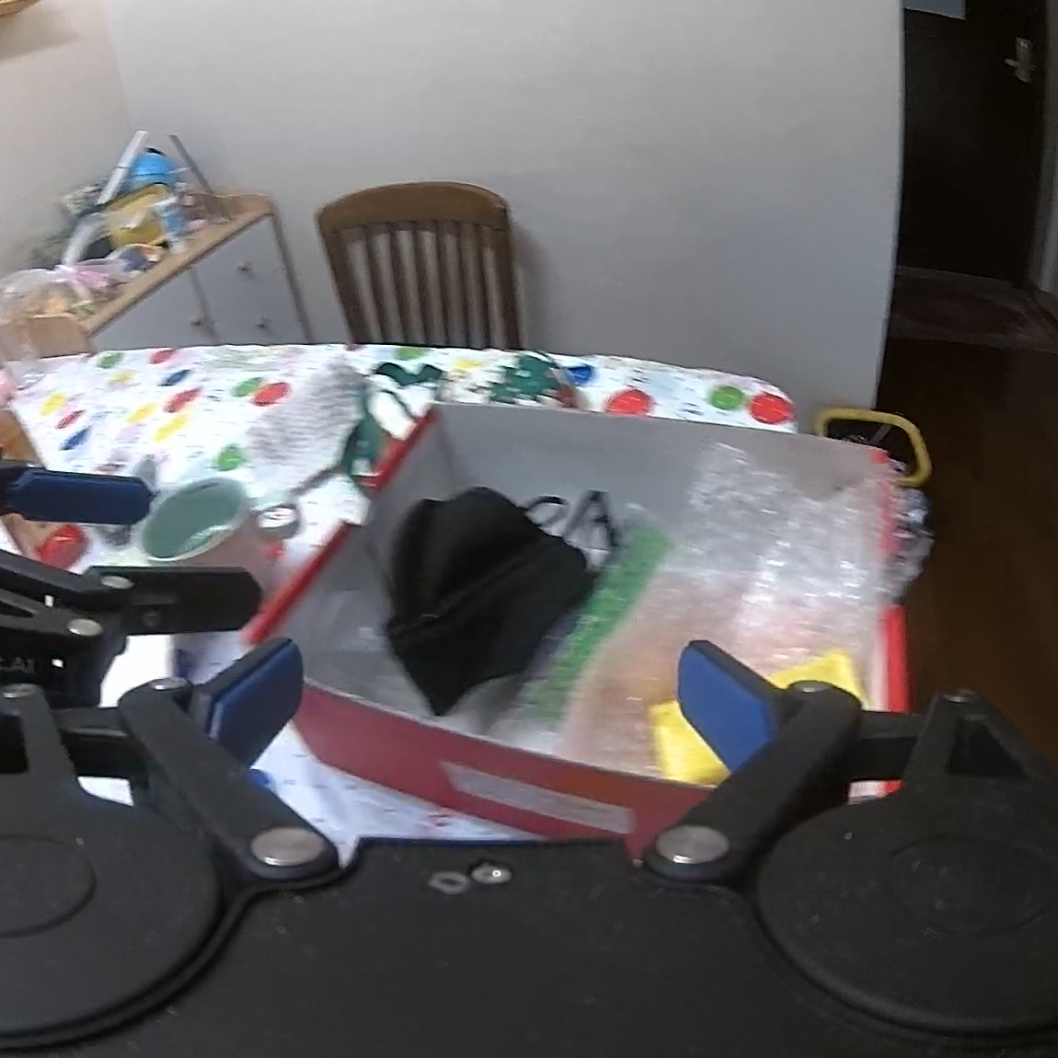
**Which horizontal direction in the frame leads the yellow sponge cloth at 684,756 to the black cloth at 479,582?**
Left.

**which way does the black cloth at 479,582 move in the image to get to the yellow sponge cloth at 684,756, up or down?**
Down.

**Is a finger opening of 4 cm wide enough for the black cloth at 479,582? Answer yes or no.**
No.

